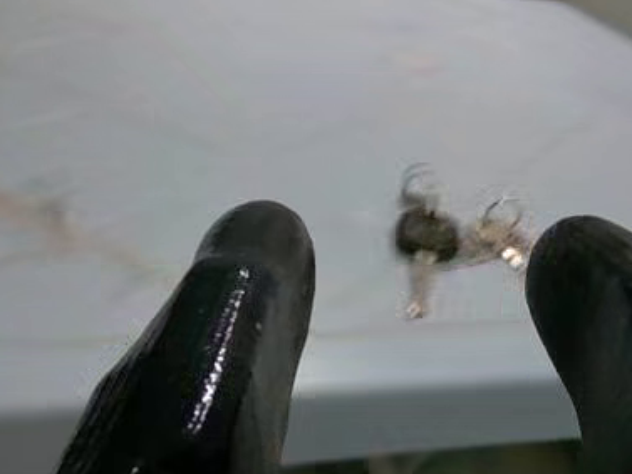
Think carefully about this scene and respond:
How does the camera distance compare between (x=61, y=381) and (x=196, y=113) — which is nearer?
(x=61, y=381)

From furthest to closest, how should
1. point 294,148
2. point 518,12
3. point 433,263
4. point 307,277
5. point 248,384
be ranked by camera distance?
point 518,12 → point 294,148 → point 433,263 → point 307,277 → point 248,384

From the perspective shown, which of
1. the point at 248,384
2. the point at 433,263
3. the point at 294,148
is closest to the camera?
the point at 248,384

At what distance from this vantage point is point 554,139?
19.18 inches

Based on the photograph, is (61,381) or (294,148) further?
(294,148)

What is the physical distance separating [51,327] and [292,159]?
7.05 inches

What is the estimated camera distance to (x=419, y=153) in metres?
0.427

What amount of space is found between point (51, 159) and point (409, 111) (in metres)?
0.252

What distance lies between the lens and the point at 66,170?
0.350m

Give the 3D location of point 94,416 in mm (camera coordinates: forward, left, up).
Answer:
(66, 20, -16)

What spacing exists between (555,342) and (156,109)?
37.4 cm

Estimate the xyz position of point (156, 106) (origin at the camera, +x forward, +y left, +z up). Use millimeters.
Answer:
(435, 101, 84)

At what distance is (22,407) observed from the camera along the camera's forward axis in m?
0.225

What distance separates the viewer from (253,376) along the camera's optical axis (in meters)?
0.067

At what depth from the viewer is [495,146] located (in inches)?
18.08

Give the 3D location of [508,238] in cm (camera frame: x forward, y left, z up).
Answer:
(34.9, -10.1, -0.1)

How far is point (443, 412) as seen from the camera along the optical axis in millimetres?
260

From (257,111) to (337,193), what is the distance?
114 millimetres

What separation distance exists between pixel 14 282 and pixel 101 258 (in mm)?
34

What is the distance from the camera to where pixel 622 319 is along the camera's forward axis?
0.241 feet

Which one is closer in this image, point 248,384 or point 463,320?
point 248,384

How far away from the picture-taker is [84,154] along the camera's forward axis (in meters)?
0.367
